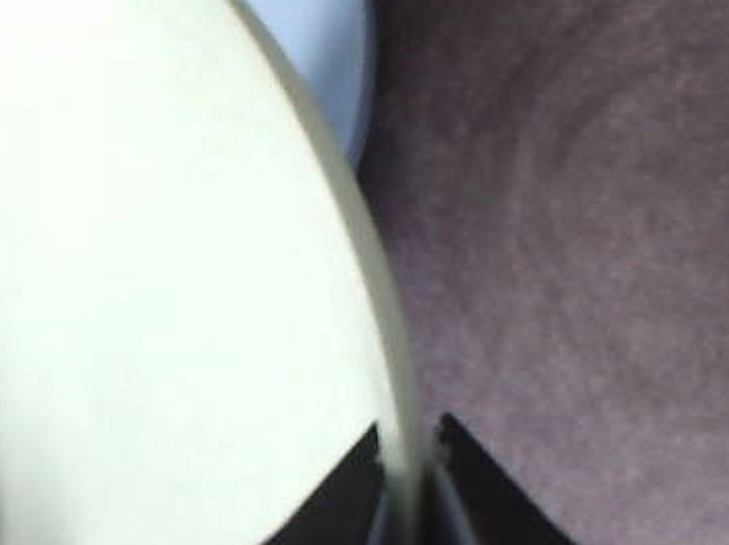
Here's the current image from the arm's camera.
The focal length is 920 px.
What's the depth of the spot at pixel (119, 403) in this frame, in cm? The camera is 18.5 cm from the spot at pixel (119, 403).
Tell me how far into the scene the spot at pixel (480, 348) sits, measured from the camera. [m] Roughly 0.275 m.
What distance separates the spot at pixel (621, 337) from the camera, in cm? Estimated at 24.8 cm.
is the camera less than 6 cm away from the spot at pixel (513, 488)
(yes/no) no
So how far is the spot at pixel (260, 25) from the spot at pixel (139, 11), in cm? Just about 5.0 cm.
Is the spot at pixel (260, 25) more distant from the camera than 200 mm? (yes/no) no
